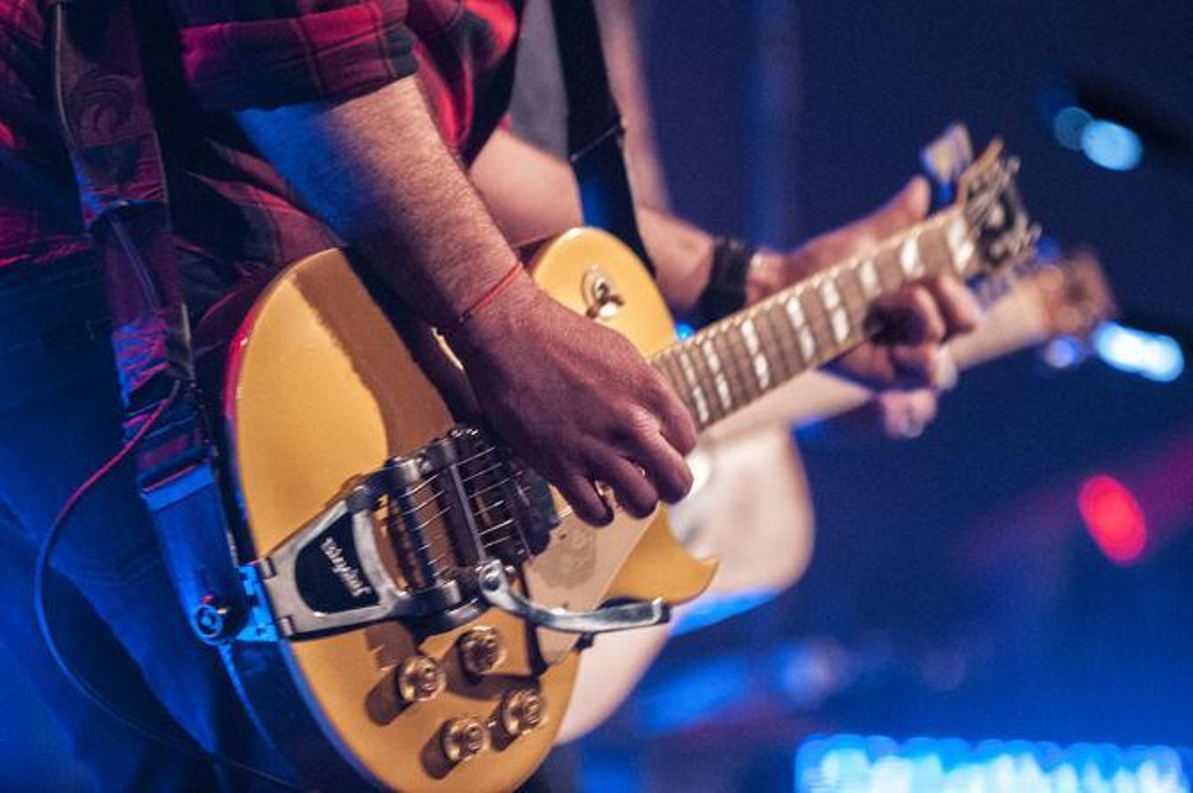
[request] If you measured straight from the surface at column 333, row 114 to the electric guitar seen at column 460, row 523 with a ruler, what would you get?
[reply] Roughly 40.3 cm in a straight line.
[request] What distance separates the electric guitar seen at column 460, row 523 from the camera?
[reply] 173.1 cm or so.
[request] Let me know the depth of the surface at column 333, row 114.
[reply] About 167.4 cm.
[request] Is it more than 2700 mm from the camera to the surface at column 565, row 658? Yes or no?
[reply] No
